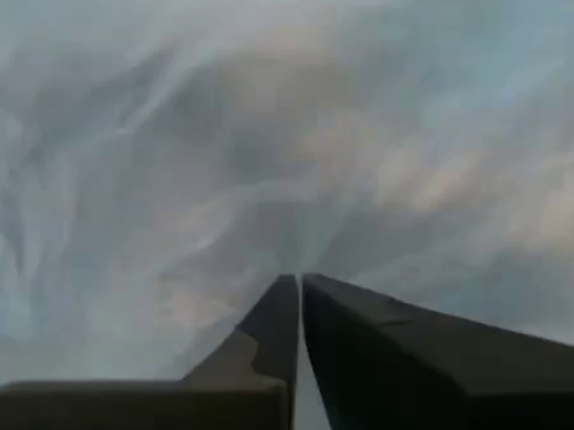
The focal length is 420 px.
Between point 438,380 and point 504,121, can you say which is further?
point 504,121

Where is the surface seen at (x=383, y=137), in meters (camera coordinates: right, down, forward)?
(0.034, -0.028, 0.153)

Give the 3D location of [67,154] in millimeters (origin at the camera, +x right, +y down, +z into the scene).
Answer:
(-81, -22, 147)

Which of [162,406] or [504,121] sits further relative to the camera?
[504,121]

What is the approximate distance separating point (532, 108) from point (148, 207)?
0.467 ft

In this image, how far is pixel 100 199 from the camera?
5.76 inches

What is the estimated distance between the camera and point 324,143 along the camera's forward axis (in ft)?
0.491

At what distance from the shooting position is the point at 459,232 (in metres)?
0.150

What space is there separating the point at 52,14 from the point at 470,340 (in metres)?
0.171

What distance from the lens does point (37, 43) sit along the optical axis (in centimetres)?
14.7

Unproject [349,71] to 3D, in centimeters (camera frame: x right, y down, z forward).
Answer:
(2.2, -5.1, 14.9)

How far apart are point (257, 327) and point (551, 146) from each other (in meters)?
0.135

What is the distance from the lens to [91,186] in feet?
0.480

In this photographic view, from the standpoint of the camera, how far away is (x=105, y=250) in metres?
0.146

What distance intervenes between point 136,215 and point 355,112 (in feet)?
0.287

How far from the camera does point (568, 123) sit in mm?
155

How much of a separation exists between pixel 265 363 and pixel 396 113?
118 mm

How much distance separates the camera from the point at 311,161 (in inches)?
5.89

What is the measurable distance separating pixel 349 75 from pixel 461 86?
0.138 feet

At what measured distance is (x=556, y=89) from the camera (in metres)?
0.155

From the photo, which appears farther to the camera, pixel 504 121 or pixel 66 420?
pixel 504 121
